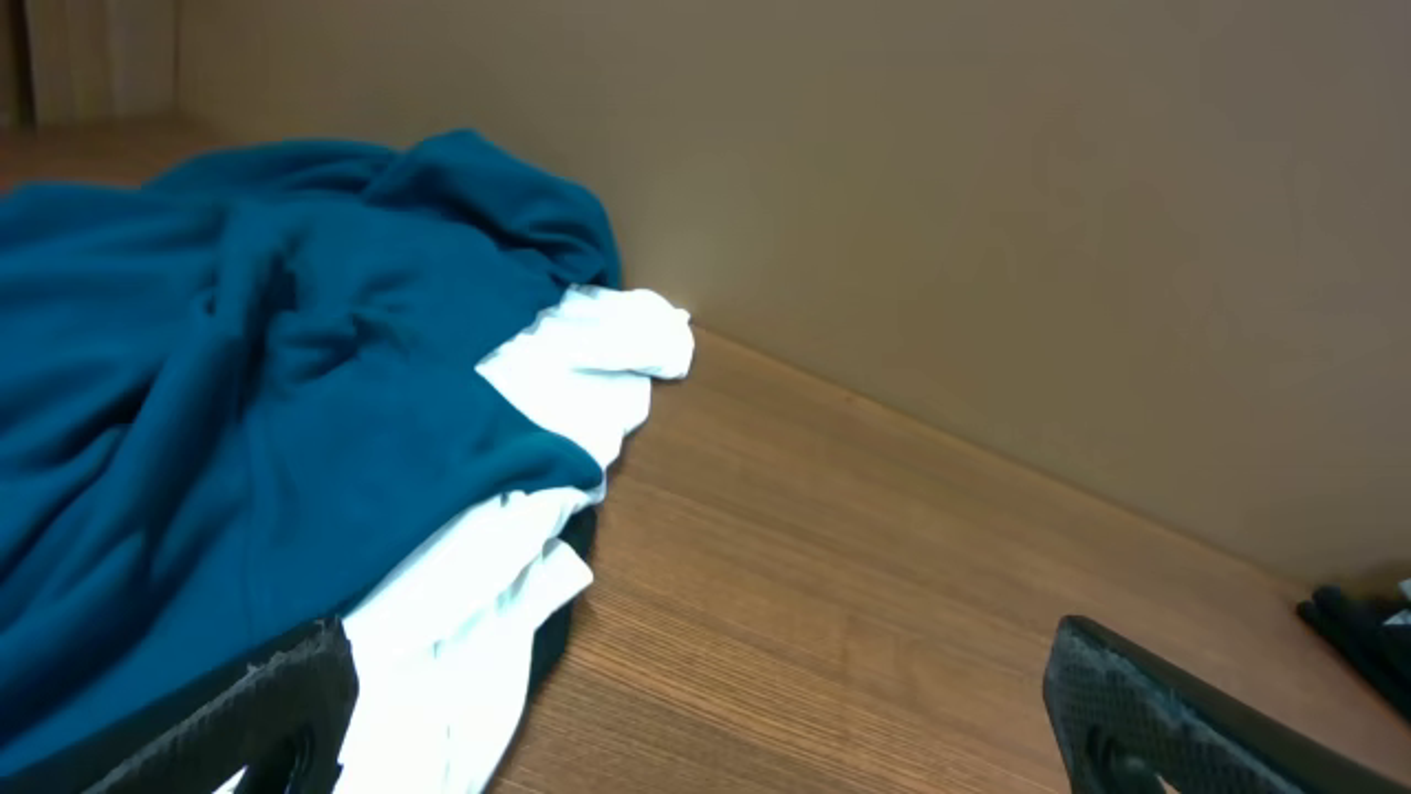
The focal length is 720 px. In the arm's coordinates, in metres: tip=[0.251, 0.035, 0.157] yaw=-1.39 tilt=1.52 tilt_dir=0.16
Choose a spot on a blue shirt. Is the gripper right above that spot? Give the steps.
Blue shirt: at (221, 417)
Where the gripper would land: below the picture
Offset right in the picture ≈ -0.154 m
Offset up in the picture ≈ 0.173 m
Picture right, in the arm's axes = (cos(yaw), sin(yaw)) = (cos(-1.39), sin(-1.39)) = (0.180, -0.984)
Picture up, in the arm's axes = (-sin(yaw), cos(yaw)) = (0.984, 0.180)
Move = offset right · picture right + offset up · picture up = -0.154 · (0.180, -0.984) + 0.173 · (0.984, 0.180) = (0.143, 0.183) m
New position = tip + move = (0.251, 0.035) + (0.143, 0.183) = (0.394, 0.218) m
Length of the move = √(0.143² + 0.183²) = 0.232 m
Lined up (within 0.02 m)? 0.232 ≥ 0.02, so no
